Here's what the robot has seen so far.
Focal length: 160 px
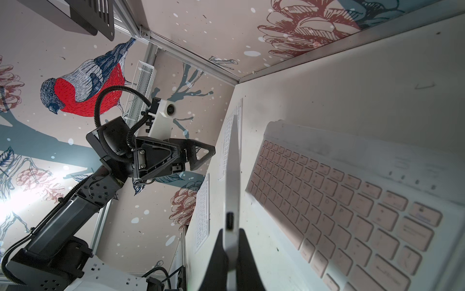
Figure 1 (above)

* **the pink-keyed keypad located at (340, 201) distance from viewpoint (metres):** 0.15
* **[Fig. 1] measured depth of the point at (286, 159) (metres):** 0.23
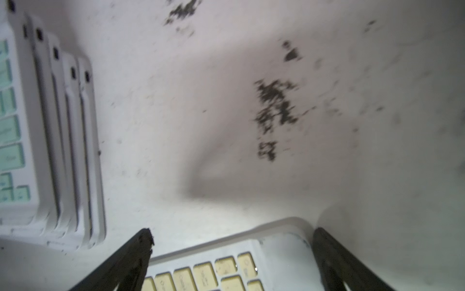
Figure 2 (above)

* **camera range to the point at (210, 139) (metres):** 0.11
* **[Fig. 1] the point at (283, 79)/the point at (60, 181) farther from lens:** point at (60, 181)
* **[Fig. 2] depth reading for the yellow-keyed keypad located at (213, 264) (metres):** 0.11
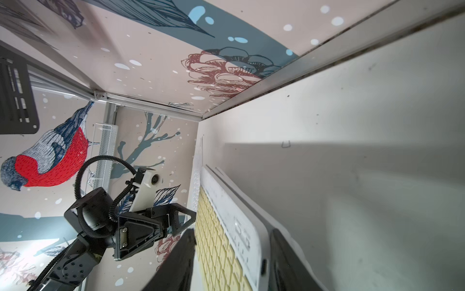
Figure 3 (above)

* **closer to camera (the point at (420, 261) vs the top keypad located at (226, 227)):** point at (420, 261)
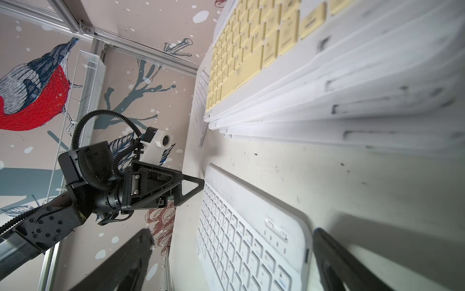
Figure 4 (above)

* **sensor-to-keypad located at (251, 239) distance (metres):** 0.16
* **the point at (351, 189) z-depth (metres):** 0.09
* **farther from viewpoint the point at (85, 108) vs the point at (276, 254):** point at (85, 108)
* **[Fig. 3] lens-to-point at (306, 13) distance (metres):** 0.14
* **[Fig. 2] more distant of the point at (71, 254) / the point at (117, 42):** point at (71, 254)
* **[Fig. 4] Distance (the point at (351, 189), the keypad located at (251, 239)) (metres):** 0.11
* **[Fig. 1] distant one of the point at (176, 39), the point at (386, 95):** point at (176, 39)
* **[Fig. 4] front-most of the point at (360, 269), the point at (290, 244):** point at (360, 269)
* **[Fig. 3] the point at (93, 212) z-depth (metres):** 0.32
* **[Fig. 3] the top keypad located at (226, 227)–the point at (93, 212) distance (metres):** 0.32
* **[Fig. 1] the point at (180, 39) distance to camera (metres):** 0.60
